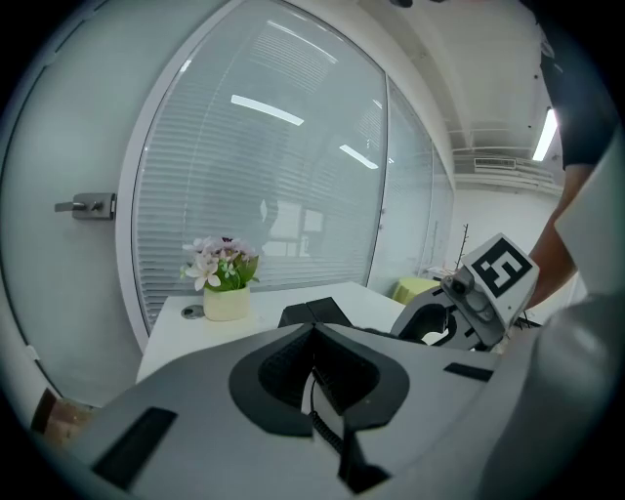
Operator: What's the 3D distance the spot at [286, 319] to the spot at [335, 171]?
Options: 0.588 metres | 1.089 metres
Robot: 0.588 metres
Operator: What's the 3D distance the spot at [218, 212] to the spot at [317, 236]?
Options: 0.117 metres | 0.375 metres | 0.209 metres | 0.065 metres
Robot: 0.375 metres
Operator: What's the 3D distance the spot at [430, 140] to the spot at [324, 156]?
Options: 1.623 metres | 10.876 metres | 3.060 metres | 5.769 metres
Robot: 1.623 metres
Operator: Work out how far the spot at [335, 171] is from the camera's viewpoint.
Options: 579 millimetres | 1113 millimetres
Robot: 579 millimetres
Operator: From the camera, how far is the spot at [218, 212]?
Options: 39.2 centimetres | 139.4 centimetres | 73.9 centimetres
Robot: 39.2 centimetres
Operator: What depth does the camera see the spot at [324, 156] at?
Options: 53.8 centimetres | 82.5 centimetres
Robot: 53.8 centimetres
